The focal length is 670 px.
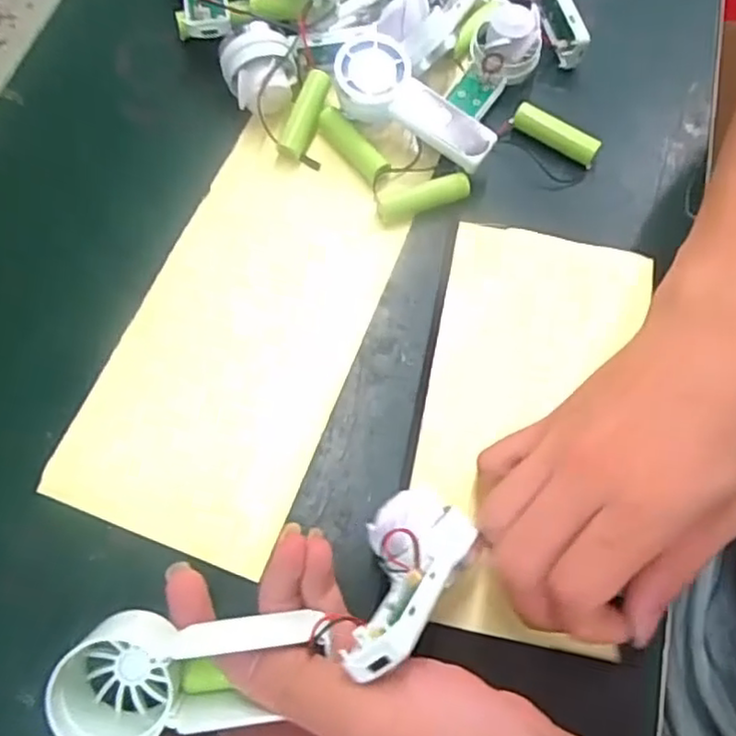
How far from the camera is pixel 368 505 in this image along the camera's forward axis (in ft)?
0.99

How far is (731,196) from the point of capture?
29.9cm

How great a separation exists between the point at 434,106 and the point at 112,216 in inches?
7.13

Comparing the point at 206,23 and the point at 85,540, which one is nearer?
the point at 85,540

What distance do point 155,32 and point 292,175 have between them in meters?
0.13

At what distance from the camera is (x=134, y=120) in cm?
38.0

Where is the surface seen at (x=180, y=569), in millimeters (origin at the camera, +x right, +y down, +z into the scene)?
(-75, 81, 268)

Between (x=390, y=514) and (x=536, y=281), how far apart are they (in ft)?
0.56

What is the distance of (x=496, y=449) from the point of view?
0.953 ft

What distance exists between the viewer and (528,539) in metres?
0.25

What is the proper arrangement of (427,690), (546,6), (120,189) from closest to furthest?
1. (427,690)
2. (120,189)
3. (546,6)

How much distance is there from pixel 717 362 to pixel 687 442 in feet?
0.12

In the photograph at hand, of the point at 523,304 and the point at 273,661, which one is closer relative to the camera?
the point at 273,661

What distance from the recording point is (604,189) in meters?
0.37

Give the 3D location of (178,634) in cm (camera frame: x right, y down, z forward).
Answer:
(-7.1, 10.0, 25.1)

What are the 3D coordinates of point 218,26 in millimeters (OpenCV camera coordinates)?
(-82, -187, 366)

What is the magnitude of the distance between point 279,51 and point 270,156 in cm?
5.4

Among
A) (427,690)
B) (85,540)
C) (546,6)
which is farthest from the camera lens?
(546,6)

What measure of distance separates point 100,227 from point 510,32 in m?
0.24

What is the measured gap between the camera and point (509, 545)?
0.835 feet

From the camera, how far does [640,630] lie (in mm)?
262

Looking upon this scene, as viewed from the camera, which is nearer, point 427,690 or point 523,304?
point 427,690

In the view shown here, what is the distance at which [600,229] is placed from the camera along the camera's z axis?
35.8 centimetres
